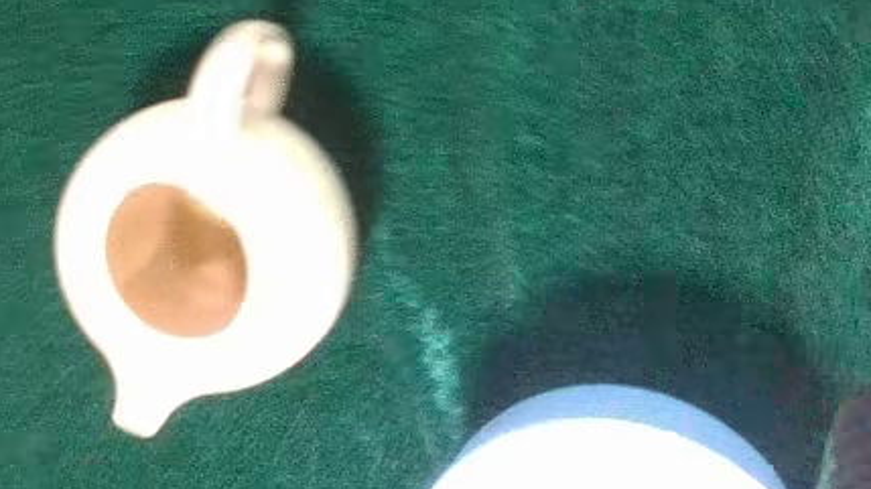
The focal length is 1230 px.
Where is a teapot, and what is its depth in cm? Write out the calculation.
Position in the image: (204, 256)
Endpoints: (60, 282), (337, 172)
Size in pixels = √((337 - 60)² + (282 - 172)²) = 298 px
Actual size ≈ 9.1 cm
Depth = focal length × actual size / size in pixels = 1230 × 9.1 / 298 = 37.6 cm
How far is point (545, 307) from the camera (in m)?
0.38
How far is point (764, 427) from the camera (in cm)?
36.4
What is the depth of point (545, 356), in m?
0.38
